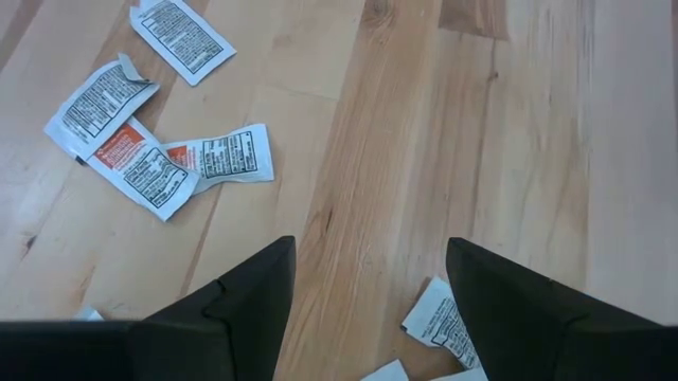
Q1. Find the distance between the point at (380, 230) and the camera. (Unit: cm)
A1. 16.0

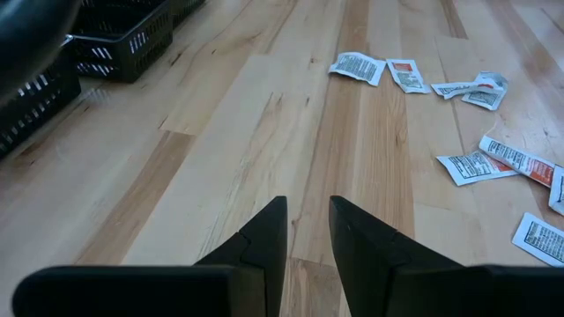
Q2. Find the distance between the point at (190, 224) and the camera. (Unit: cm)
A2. 19.1

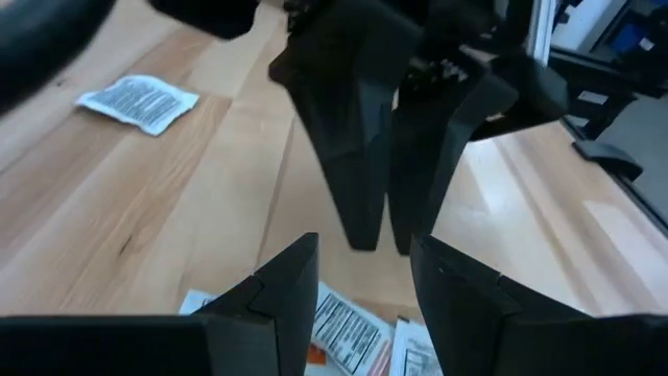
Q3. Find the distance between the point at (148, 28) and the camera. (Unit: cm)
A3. 30.1

